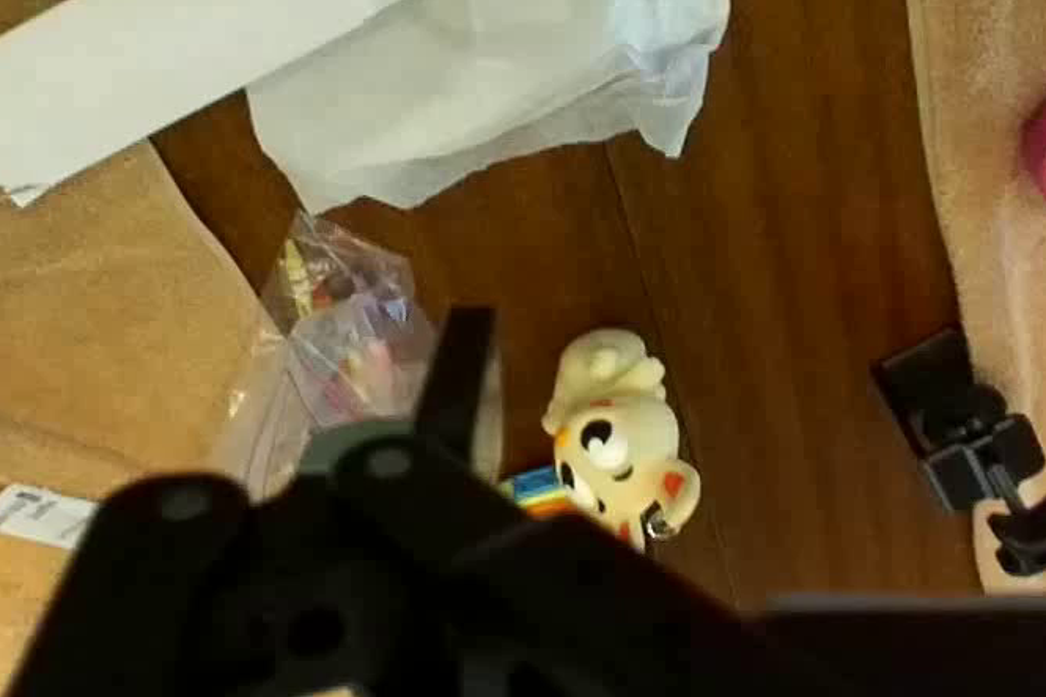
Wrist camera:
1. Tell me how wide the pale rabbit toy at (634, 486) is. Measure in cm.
about 5.4 cm
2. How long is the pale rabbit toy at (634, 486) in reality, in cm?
about 9.5 cm
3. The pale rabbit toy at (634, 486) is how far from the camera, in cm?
about 47.5 cm
